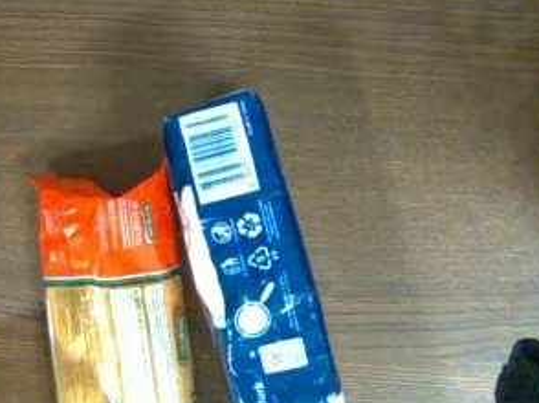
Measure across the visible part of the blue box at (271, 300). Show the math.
True size ≈ 5.5 cm
Edge pixels: (208, 318), (314, 289)
Size in the image = sqrt((314 - 208)^2 + (318 - 289)^2) = 110 px
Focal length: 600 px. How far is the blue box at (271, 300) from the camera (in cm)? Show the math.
Distance from the camera = focal length * true size / size in the image = 600 * 5.5 / 110 = 30.0 cm
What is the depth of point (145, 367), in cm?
33.0
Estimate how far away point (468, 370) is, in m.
0.36
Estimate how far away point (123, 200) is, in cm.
33.1
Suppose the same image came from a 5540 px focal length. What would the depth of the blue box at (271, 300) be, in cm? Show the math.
Distance from the camera = focal length * true size / size in the image = 5540 * 5.5 / 110 = 277.0 cm
